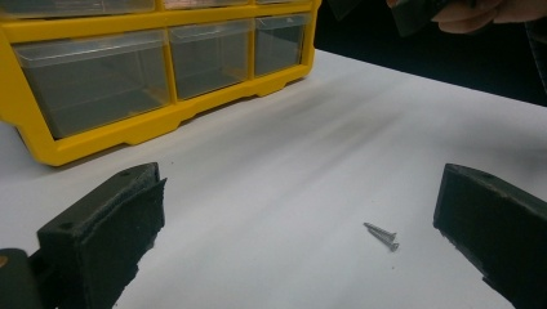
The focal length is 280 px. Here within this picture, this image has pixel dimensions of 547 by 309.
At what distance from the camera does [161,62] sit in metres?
0.286

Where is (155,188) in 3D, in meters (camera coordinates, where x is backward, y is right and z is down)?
(-0.078, -0.033, 0.009)

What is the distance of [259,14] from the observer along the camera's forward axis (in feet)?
1.147

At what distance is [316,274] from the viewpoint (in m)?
0.186

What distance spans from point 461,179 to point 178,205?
0.668ft

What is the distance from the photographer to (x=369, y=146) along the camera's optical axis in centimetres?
32.1

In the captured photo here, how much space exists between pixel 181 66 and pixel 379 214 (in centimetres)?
25.2

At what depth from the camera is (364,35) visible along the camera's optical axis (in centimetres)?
56.3

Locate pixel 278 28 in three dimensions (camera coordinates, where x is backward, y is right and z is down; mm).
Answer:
(-394, 6, -178)

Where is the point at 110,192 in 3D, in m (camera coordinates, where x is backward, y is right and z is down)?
(-0.065, -0.038, 0.009)

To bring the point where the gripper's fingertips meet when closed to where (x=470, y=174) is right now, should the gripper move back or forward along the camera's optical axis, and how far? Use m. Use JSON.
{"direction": "back", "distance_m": 0.041}

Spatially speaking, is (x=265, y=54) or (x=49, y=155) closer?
(x=49, y=155)

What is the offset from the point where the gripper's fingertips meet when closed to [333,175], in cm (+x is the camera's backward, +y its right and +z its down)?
(-16.0, 4.9, 1.3)

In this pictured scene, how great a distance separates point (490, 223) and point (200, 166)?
0.781 feet

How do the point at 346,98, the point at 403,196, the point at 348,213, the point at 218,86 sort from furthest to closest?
1. the point at 346,98
2. the point at 218,86
3. the point at 403,196
4. the point at 348,213

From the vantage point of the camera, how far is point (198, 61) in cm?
32.1

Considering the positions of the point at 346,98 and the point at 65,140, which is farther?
the point at 346,98

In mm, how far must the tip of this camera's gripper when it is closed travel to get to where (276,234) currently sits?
111

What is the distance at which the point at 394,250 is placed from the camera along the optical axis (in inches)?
8.11

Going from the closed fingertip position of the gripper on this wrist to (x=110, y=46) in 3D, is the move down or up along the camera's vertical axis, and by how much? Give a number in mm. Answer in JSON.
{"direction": "up", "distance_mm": 98}

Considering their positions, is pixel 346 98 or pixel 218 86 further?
pixel 346 98

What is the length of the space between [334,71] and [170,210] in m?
0.413

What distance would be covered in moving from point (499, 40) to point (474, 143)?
8.69 inches

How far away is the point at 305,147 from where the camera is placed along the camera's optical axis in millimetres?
311

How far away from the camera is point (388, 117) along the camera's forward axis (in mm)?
382

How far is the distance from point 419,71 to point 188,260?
52.6cm

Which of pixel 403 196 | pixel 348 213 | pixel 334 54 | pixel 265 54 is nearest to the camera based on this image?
pixel 348 213
